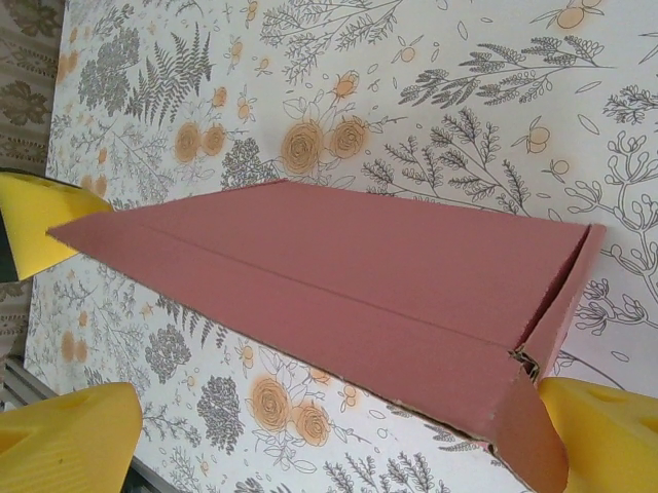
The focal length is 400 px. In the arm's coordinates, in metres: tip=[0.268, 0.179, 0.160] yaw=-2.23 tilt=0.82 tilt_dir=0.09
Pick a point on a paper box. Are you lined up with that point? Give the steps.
Paper box: pixel (455, 298)
Spot straight below the gripper: (499, 340)
Gap right in the image: about 0.018 m (measured parallel to the ground, though from here the point appears left of the landing spot)
Gap up in the image: about 0.023 m
Image right, in the arm's axes = (cos(yaw), sin(yaw)) = (cos(-2.23), sin(-2.23)) = (-0.612, -0.790)
Image up, in the arm's axes = (-sin(yaw), cos(yaw)) = (0.790, -0.612)
Move = gap right * image right + gap up * image up = 0.018 * (-0.612, -0.790) + 0.023 * (0.790, -0.612) = (0.007, -0.028) m
New position = tip + move = (0.268, 0.179) + (0.007, -0.028) = (0.275, 0.151) m
Length of the move = sqrt(0.007^2 + (-0.028)^2) = 0.029 m
Lined up (within 0.02 m)? 0.029 >= 0.02, so no
